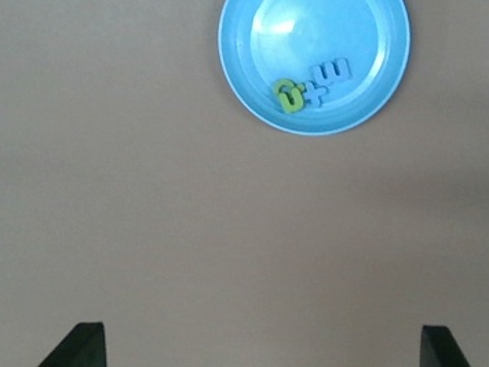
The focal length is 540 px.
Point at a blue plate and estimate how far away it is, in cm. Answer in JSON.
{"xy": [313, 3], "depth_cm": 57.0}
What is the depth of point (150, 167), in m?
0.619
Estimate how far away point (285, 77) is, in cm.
58.7
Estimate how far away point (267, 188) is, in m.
0.617
